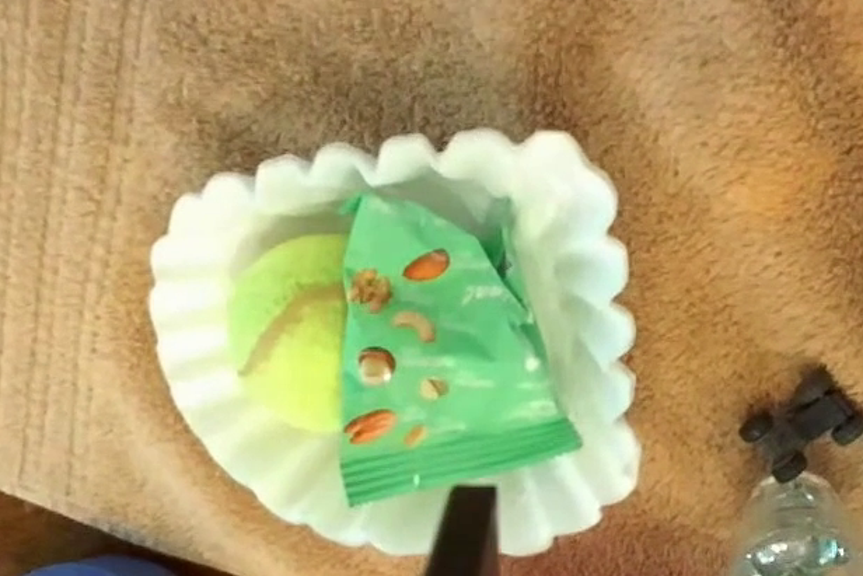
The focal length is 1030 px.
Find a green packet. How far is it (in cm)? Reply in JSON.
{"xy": [447, 394], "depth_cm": 31.3}
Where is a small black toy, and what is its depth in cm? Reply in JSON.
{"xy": [821, 412], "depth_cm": 34.3}
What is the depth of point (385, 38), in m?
0.332
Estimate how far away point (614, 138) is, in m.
0.335
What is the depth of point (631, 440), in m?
0.322
